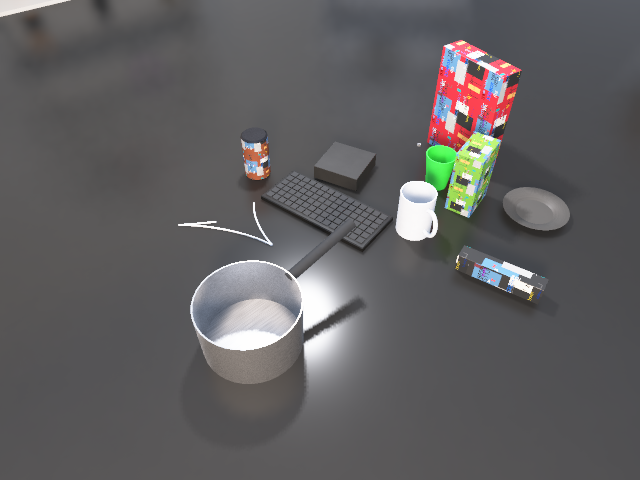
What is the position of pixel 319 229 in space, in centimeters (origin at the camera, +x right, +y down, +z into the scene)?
(-0.1, -2.4, 122.5)

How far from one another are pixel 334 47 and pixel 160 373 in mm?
1353

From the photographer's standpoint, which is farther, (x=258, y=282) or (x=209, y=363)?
(x=258, y=282)

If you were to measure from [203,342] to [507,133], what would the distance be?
3.484 feet

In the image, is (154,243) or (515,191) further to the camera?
(515,191)

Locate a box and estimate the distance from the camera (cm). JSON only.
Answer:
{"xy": [471, 96], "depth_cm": 126.6}

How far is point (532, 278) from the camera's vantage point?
1.064 metres

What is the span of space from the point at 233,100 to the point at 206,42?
426 millimetres

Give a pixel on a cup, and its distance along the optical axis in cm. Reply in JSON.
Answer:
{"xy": [439, 170], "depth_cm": 127.2}

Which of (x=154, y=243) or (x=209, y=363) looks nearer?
(x=209, y=363)

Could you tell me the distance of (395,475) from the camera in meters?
0.837

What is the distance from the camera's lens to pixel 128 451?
865mm

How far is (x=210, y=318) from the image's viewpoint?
1.034 meters

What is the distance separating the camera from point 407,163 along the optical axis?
4.610ft

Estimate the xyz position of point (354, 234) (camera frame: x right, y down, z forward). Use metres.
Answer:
(0.078, -0.012, 1.193)

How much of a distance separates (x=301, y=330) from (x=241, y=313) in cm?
16.0

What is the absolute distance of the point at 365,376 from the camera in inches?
37.80

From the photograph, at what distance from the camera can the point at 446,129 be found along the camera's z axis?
138.6cm

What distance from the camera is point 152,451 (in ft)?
2.837
